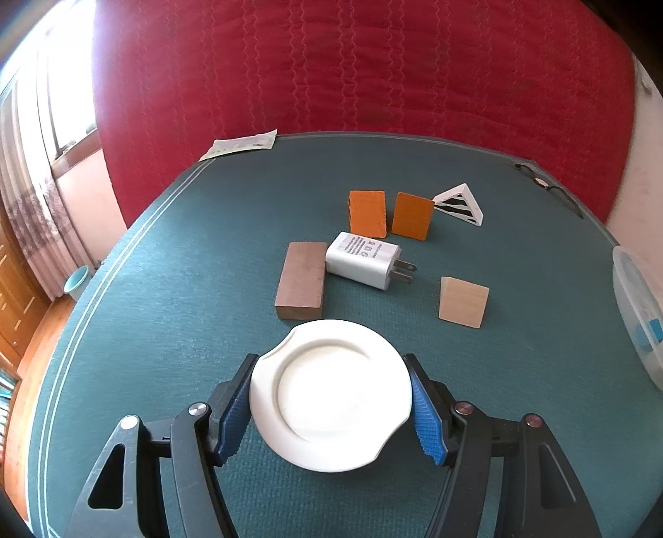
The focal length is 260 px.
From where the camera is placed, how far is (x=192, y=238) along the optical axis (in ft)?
0.710

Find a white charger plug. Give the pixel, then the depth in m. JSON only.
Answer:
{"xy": [364, 265], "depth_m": 0.155}

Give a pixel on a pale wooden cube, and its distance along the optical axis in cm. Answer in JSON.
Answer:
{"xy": [463, 302], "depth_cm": 14.4}

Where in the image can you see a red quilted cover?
[352, 66]

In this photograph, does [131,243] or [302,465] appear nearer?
[302,465]

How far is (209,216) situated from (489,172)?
413 millimetres

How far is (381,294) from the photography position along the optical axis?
16.4 cm

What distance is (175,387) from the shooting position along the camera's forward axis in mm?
120

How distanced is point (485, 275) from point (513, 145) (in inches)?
20.65

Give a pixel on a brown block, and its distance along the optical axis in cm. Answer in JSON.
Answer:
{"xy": [301, 279], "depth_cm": 15.5}

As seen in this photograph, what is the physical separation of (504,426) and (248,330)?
13.9 centimetres

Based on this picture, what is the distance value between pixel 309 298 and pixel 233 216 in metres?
0.148

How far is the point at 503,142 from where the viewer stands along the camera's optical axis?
0.428m

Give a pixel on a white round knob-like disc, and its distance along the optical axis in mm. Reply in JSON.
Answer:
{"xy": [331, 397], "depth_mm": 94}

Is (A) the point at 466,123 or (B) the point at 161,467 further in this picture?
(A) the point at 466,123

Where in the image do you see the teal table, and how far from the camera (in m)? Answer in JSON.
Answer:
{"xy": [165, 290], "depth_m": 0.172}

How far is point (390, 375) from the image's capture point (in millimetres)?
96

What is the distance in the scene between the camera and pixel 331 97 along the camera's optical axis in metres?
0.410

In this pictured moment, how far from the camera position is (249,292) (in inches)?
6.60

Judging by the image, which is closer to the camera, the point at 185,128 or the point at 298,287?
the point at 298,287

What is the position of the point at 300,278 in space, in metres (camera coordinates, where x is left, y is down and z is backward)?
(0.020, -0.008, -0.156)

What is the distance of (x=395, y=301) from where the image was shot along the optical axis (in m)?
0.160

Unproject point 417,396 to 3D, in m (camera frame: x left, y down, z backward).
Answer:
(-0.032, 0.040, -0.088)
